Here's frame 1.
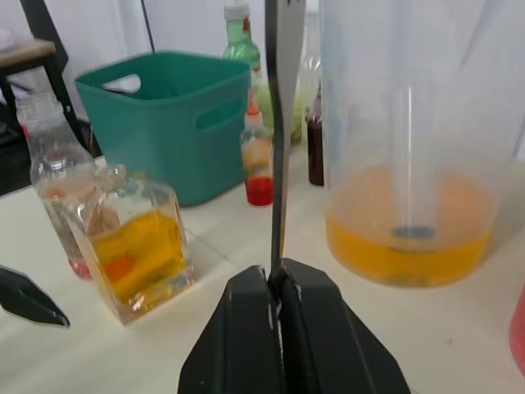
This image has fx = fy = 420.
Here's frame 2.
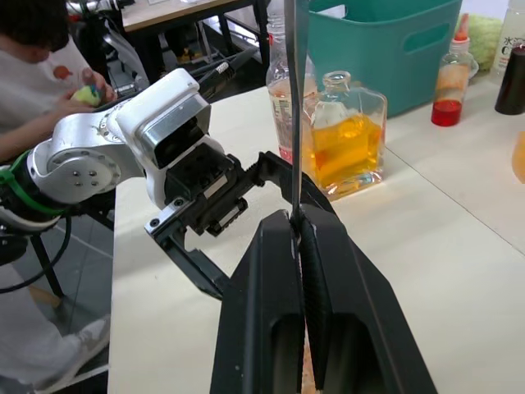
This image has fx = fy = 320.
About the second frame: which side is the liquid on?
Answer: right
